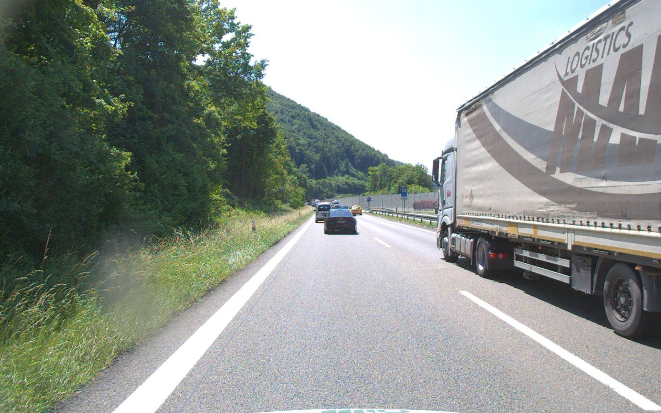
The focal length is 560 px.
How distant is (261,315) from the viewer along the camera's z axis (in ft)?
26.0

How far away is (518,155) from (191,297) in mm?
6251

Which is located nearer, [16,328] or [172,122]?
[16,328]

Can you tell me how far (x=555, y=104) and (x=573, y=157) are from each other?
1.03 m

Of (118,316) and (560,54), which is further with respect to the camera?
(560,54)

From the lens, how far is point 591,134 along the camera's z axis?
7.55 m

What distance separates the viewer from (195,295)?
897cm

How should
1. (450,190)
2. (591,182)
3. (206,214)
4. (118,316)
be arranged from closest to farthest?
1. (118,316)
2. (591,182)
3. (450,190)
4. (206,214)

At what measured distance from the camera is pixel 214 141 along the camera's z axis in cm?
2820

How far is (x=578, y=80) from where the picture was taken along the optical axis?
7.95 m

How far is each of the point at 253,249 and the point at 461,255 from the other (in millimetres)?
6581

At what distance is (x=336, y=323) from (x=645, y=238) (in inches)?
151

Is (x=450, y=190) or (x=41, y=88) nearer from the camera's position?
(x=41, y=88)

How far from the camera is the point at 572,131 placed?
810cm

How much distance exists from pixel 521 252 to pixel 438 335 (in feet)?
17.8

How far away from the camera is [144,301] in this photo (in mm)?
7158

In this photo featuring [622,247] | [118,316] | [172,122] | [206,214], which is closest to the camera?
[118,316]

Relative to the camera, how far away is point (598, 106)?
24.3ft

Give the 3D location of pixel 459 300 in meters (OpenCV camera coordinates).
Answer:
(2.05, 1.55, 9.22)

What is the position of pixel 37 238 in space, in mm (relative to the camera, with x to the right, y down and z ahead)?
(-6119, 692, 11392)

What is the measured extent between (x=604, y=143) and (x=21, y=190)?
10.1 m

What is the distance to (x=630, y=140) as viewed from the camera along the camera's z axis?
21.6 ft

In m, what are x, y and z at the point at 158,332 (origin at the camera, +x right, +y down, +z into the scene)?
(-2.14, 1.48, 6.70)
